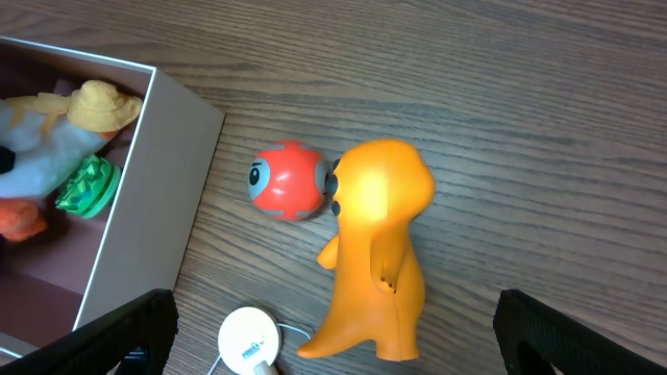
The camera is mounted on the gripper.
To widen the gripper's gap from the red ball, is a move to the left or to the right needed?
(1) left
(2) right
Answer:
2
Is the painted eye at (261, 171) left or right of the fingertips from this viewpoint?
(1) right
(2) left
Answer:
2
